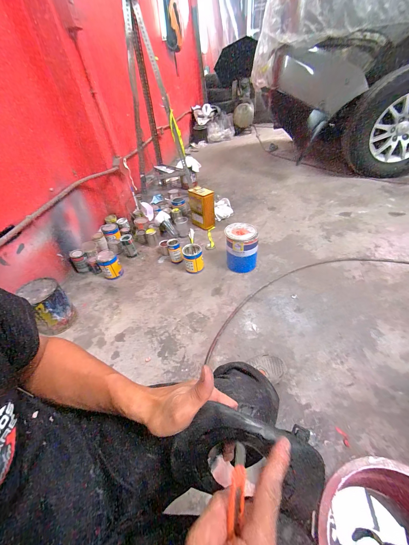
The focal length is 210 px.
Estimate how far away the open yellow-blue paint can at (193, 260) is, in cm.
121.1
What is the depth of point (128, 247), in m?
1.32
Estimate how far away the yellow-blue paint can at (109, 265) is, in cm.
120.1
